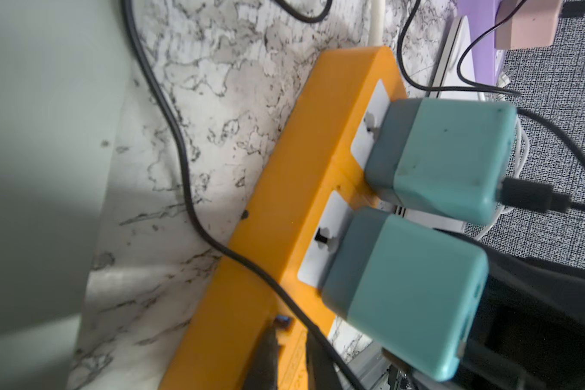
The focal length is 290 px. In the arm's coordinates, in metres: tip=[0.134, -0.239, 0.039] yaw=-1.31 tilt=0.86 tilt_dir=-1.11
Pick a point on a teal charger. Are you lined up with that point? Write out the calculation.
Teal charger: at (405, 279)
Where the gripper would land if lowered vertically: (283, 338)
Offset right in the picture: about 0.031 m
Offset up in the picture: about 0.016 m
Picture right, in the arm's axes = (cos(yaw), sin(yaw)) = (cos(-1.31), sin(-1.31)) = (0.258, -0.966)
Picture up, in the arm's axes = (-sin(yaw), cos(yaw)) = (0.966, 0.258)
Move = offset right * picture right + offset up * picture up = 0.031 * (0.258, -0.966) + 0.016 * (0.966, 0.258) = (0.023, -0.026) m
New position = tip + move = (0.134, -0.239) + (0.023, -0.026) = (0.157, -0.265) m
Length of the move = sqrt(0.023^2 + (-0.026)^2) = 0.035 m
Lined up (within 0.02 m)? 0.035 >= 0.02, so no
